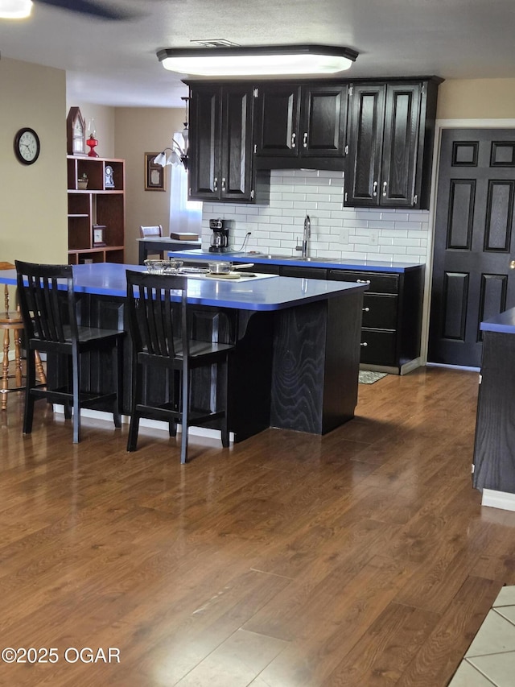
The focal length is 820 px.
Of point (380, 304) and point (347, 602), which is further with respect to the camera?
point (380, 304)

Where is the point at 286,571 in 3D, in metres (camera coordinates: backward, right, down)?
(-3.08, 0.11, 0.85)

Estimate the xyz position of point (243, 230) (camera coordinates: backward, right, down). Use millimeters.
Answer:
(-7797, -133, -1065)

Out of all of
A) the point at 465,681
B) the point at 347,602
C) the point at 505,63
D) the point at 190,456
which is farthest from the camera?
the point at 505,63

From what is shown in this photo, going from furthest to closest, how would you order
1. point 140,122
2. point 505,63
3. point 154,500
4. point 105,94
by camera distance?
1. point 140,122
2. point 105,94
3. point 505,63
4. point 154,500

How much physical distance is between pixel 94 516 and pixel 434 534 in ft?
4.75

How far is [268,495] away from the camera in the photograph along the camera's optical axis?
388 centimetres

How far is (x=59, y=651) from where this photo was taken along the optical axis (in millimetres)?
2473

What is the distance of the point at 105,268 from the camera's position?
5770 mm

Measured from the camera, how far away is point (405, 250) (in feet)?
23.4

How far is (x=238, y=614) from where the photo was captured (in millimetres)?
2742

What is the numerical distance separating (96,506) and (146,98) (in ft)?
22.6

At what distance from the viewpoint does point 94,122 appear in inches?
416

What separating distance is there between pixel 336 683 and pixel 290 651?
0.67ft

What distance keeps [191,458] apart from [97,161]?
659 centimetres

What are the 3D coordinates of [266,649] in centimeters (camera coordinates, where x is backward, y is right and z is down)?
(-252, 3, 94)

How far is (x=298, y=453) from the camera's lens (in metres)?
4.58

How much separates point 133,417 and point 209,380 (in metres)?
0.50

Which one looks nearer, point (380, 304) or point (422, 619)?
point (422, 619)

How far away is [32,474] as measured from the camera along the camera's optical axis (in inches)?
159

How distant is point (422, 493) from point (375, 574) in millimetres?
1000

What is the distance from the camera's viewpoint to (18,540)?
327cm

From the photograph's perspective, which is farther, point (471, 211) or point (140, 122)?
point (140, 122)
